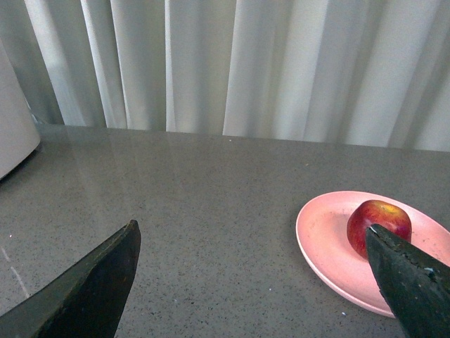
Operator: How far off are the gripper fingertips from the apple @ 382,213?
Robot: 33.4 cm.
Operator: What distance is the plate @ 320,227 from the robot's fingertips?
Robot: 37.5 cm.
